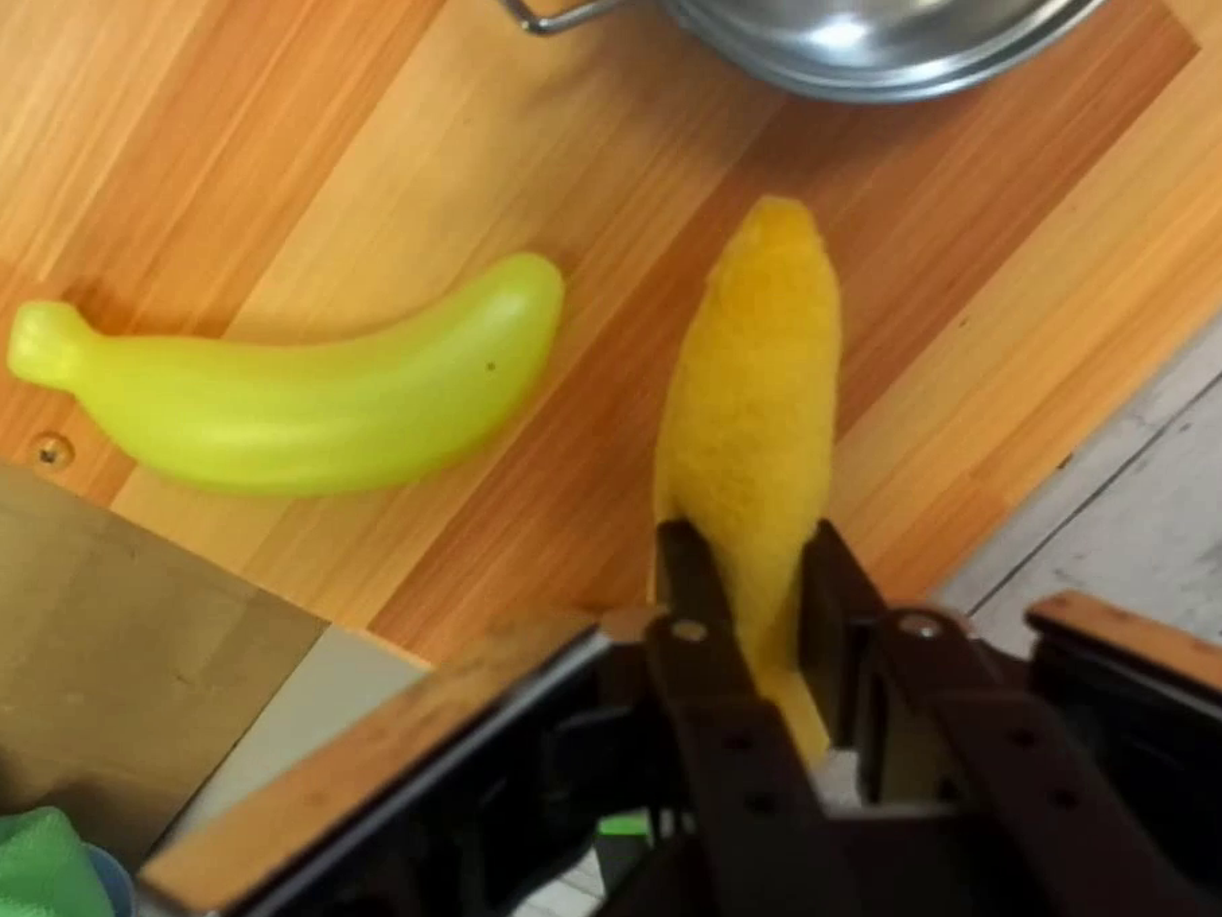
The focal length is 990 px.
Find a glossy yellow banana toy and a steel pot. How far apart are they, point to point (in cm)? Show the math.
Glossy yellow banana toy: pixel (338, 416), depth ≈ 17.8 cm
Steel pot: pixel (840, 46), depth ≈ 17.3 cm
Difference in the image plane ≈ 11.0 cm
Depth difference = 17.8 - 17.3 = 0.5 cm
Distance = √(difference in the image plane² + depth difference²) = √(11.0² + 0.5²) = 11.0 cm
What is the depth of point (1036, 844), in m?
0.080
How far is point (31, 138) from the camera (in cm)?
17.4
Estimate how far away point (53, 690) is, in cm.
33.9
